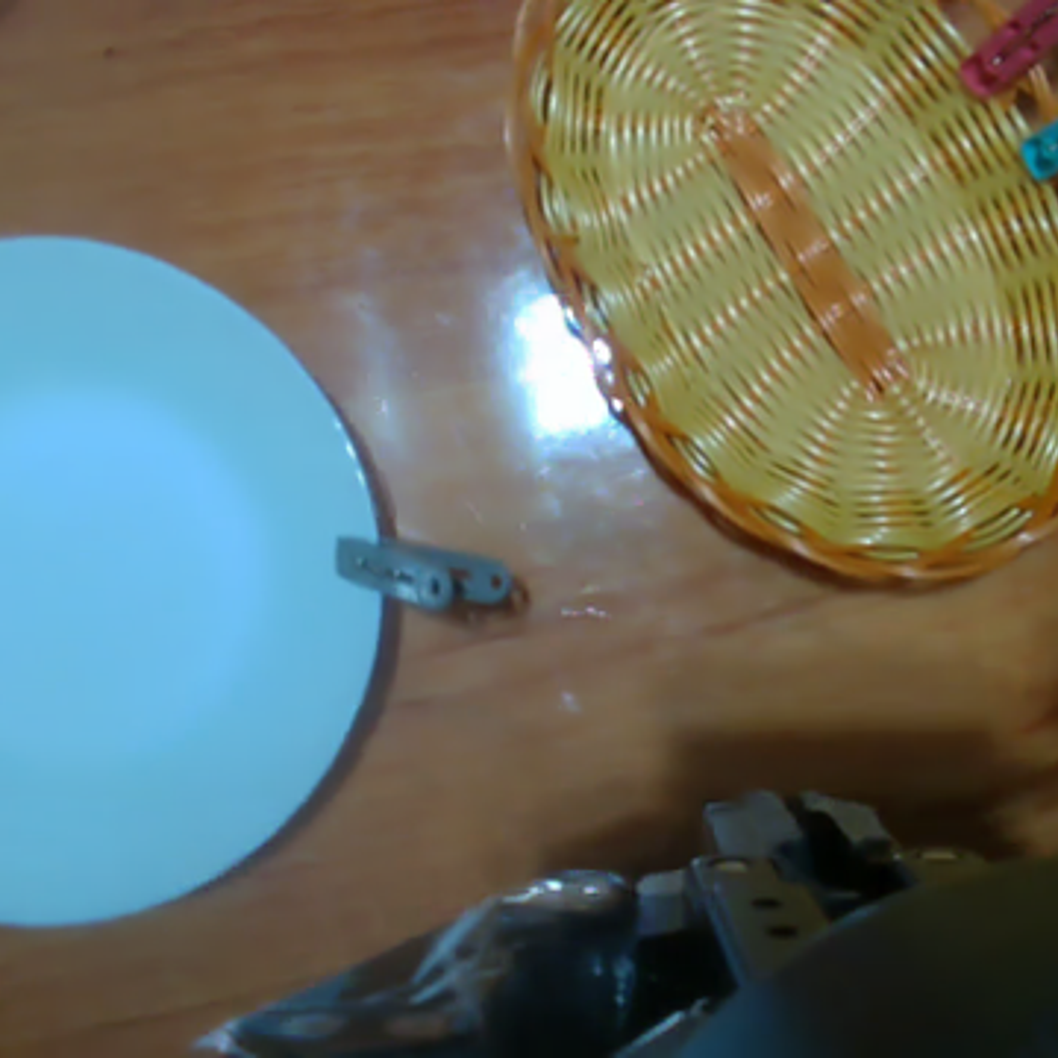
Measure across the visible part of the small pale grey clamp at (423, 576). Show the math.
True size ≈ 5.3 cm
Opposite edges: (335, 560), (508, 592)
Size in pixels = √((508 - 335)² + (592 - 560)²) = 176 px
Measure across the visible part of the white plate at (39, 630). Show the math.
True size ≈ 20.3 cm
Opposite edges: (15, 239), (61, 922)
Size in pixels = √((61 - 15)² + (922 - 239)²) = 685 px
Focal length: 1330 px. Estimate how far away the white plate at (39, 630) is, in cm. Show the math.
Depth = focal length · true size / size in pixels = 1330 · 20.3 / 685 = 39.4 cm
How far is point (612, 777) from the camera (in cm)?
41.9
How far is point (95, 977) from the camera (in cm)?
42.8
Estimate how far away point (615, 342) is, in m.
0.39
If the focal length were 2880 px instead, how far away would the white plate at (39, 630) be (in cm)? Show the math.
Depth = focal length · true size / size in pixels = 2880 · 20.3 / 685 = 85.3 cm
